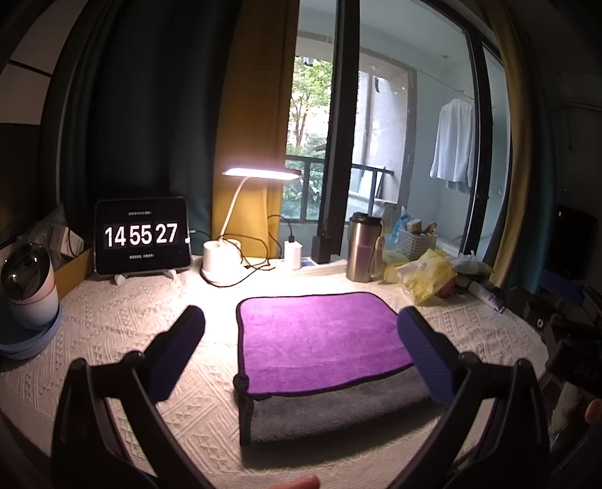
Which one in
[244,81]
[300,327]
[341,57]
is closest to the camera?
[300,327]

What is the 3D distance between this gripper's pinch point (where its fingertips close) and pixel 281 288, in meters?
0.372

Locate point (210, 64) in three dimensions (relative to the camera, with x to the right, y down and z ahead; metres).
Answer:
(-0.207, -0.422, 0.392)

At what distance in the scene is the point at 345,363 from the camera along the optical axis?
0.290 metres

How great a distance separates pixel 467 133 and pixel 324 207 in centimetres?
159.5

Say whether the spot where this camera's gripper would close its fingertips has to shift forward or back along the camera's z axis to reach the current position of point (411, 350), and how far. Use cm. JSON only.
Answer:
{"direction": "back", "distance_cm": 3.9}

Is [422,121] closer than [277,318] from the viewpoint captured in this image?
No

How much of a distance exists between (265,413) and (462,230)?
2.409 metres

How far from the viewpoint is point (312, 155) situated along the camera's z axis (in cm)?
218.0

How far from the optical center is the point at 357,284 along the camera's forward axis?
54.9 cm

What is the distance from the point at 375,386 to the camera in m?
0.240

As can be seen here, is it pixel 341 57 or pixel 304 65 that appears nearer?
pixel 341 57

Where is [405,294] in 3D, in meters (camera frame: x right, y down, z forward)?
(0.250, 0.120, 0.493)

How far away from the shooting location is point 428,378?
7.3 centimetres

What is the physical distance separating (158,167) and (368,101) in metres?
2.809

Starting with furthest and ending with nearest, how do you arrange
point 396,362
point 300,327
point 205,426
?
point 300,327, point 396,362, point 205,426

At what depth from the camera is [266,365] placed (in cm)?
27.7

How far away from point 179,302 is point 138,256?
173mm

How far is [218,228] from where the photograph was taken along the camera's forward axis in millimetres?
558

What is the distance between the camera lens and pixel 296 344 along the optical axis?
324 mm

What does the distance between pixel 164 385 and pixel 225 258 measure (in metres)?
0.462

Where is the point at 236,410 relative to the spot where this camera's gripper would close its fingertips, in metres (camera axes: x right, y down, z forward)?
(-0.070, 0.153, 0.073)

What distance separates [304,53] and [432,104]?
4.828 ft

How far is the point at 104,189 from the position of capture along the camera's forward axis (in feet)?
1.415

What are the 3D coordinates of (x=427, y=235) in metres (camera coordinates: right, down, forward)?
(0.381, -0.024, 0.608)

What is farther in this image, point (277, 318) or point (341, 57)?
point (341, 57)

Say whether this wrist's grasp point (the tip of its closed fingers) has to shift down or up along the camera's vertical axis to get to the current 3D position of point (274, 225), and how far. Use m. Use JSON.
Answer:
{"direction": "up", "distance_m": 0.080}
